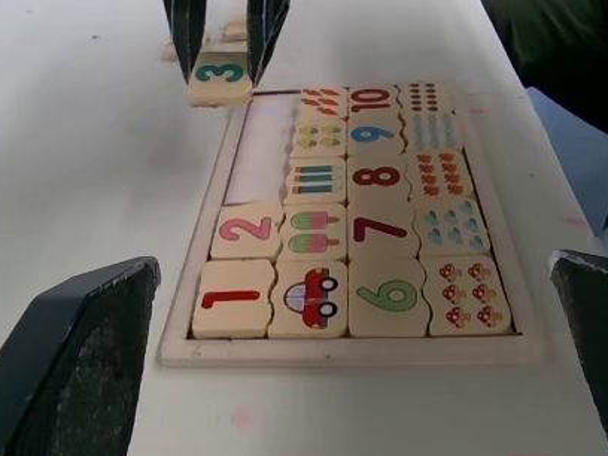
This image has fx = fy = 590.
Q: Which of the spot at pixel (498, 304) and the spot at pixel (368, 15) is at the greater distance from the camera?
A: The spot at pixel (368, 15).
Q: What's the distance to the spot at pixel (78, 434) from the camera position?
A: 68 mm.
Q: How far into the scene is the spot at pixel (337, 282), counting from the camera?
A: 220 mm.
Q: Which lies at a shorter distance from the camera: the spot at pixel (316, 344) or the spot at pixel (395, 246)?
A: The spot at pixel (316, 344).
Q: How far off is the spot at pixel (136, 91) from whoever took this picture?
A: 365 mm.
Q: If you stretched a string from the spot at pixel (395, 246) straight to the spot at pixel (498, 304), how long would it be?
A: 45 mm.
Q: Please estimate how far the spot at pixel (337, 282) lies from the spot at pixel (368, 15).
A: 277 mm.
